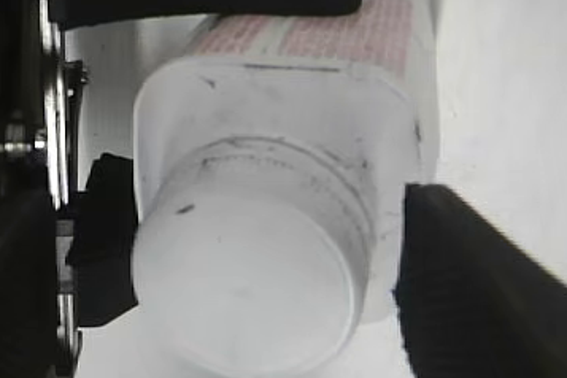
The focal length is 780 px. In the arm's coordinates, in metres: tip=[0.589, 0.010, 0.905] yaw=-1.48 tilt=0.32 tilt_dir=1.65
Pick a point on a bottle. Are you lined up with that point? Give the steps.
Bottle: pixel (285, 137)
Going straight down, the gripper lands at: (232, 238)
Gap right in the image ≈ 0.003 m
Gap up in the image ≈ 0.008 m
Image right, in the arm's axes = (cos(yaw), sin(yaw)) = (cos(-1.48), sin(-1.48)) = (0.091, -0.996)
Image up, in the arm's axes = (-sin(yaw), cos(yaw)) = (0.996, 0.091)
Move = gap right × image right + gap up × image up = 0.003 × (0.091, -0.996) + 0.008 × (0.996, 0.091) = (0.008, -0.002) m
New position = tip + move = (0.589, 0.010) + (0.008, -0.002) = (0.597, 0.008) m
Length of the move = √(0.008² + (-0.002)²) = 0.008 m
Lined up (within 0.02 m)? 0.008 < 0.02, so yes
